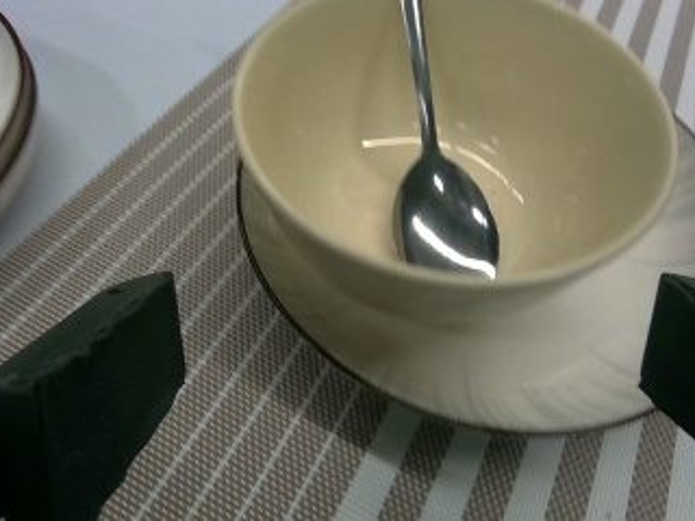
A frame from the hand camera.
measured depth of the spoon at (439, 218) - 0.152 meters
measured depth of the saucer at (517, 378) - 0.152 meters
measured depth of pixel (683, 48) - 0.267 meters
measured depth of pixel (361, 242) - 0.178 meters
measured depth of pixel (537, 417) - 0.135 meters
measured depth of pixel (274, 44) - 0.144 meters
